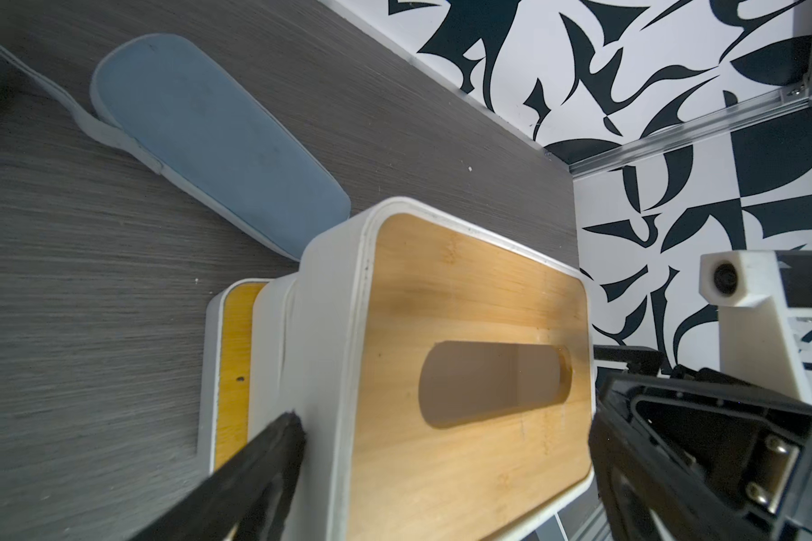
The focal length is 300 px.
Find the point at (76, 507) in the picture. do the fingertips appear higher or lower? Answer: Higher
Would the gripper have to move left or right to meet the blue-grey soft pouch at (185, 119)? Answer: Left
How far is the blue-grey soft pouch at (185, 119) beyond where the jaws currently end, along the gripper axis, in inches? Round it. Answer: 6 inches
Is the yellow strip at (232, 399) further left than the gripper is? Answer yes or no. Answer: Yes
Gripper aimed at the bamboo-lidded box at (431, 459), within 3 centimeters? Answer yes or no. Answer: Yes
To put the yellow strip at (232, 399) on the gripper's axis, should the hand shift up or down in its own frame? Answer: Down
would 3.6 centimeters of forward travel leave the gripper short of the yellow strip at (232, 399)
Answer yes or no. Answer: Yes
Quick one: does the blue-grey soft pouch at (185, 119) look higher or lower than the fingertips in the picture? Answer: Higher
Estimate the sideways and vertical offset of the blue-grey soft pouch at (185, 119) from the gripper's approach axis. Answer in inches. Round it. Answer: 7 inches left, 3 inches up
